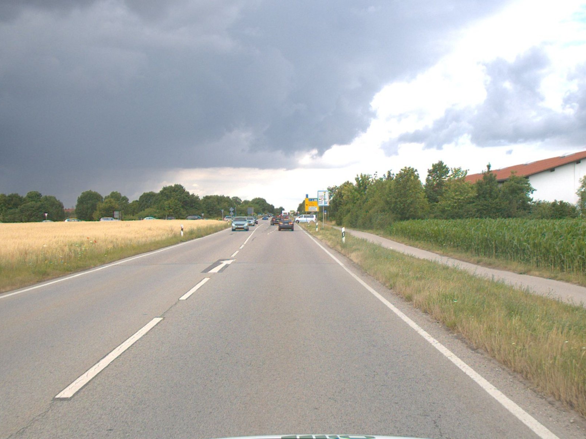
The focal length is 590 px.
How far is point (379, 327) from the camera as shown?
8.29 m

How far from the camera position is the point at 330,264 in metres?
19.4

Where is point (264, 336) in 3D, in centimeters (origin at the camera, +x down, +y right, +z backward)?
(144, -37, -764)

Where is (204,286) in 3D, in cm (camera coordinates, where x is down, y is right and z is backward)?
(142, -196, -1318)

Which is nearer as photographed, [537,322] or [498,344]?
[498,344]

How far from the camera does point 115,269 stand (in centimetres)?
1858

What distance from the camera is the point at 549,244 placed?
20485 mm

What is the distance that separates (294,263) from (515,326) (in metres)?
13.2

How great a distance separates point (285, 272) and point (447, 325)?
8.58 m

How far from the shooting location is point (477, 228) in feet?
99.8

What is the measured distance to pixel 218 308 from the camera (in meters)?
9.95

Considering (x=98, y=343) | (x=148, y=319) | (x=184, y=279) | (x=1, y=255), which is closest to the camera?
(x=98, y=343)

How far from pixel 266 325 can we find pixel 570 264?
14251 mm

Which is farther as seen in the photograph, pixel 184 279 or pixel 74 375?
pixel 184 279

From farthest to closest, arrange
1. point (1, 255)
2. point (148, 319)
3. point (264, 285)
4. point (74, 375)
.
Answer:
point (1, 255) → point (264, 285) → point (148, 319) → point (74, 375)

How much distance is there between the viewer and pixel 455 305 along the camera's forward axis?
8657mm

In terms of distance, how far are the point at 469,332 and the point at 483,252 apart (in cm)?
2074

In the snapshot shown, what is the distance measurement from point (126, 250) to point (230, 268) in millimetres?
10083

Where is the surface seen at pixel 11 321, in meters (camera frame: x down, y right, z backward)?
(1.48, -4.29, -9.06)

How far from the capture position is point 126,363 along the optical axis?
6292 millimetres

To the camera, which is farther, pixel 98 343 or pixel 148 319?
pixel 148 319

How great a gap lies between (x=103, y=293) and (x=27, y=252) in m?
7.78

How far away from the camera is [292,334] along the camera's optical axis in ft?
25.9
